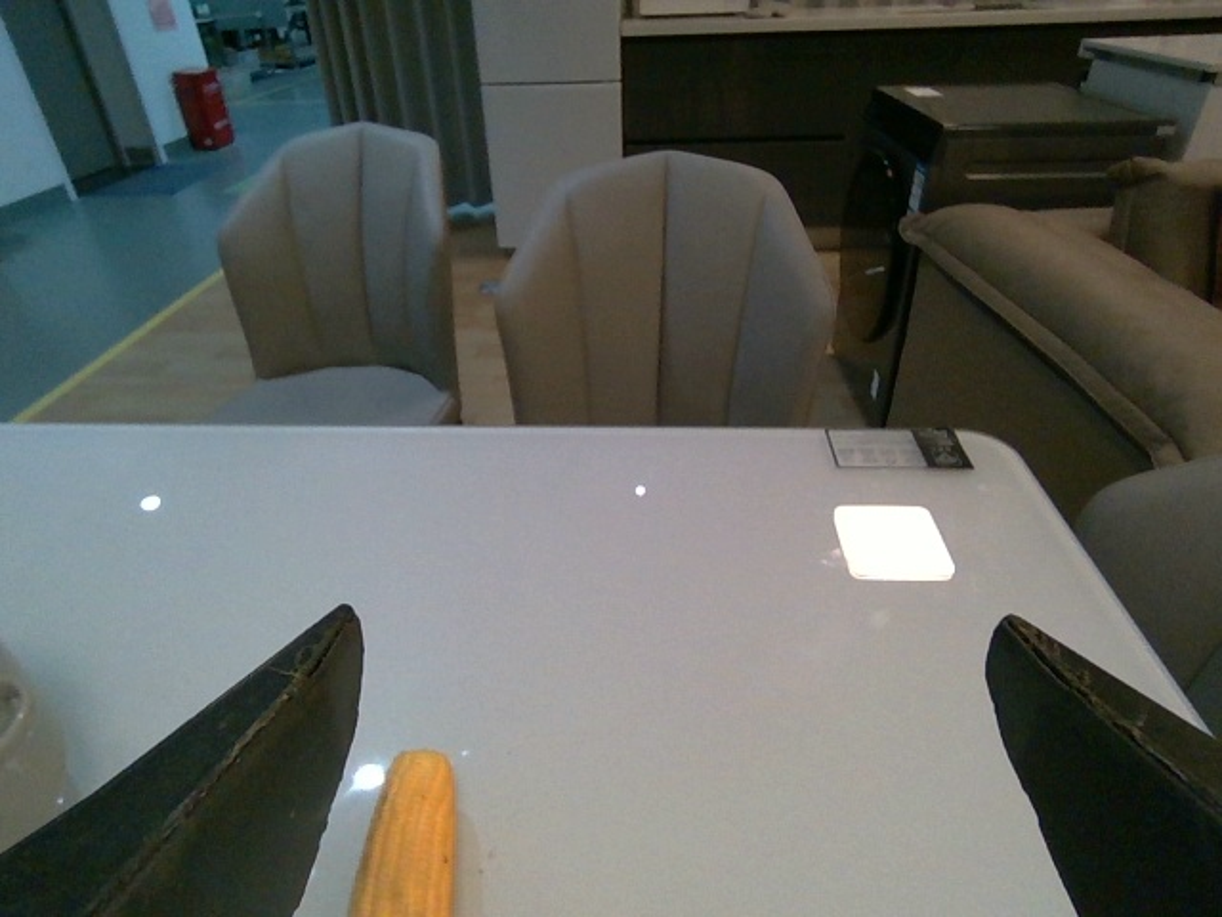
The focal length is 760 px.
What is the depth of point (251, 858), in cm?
7.4
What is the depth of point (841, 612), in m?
0.601
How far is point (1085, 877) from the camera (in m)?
0.082
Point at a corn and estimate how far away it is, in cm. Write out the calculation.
Position in the image: (407, 841)
Edges: (369, 832), (454, 836)
Apparent size = √((454 - 369)² + (836 - 832)²) = 85 px
Physical size ≈ 4.3 cm
Depth = focal length × physical size / apparent size = 760 × 4.3 / 85 = 38.4 cm
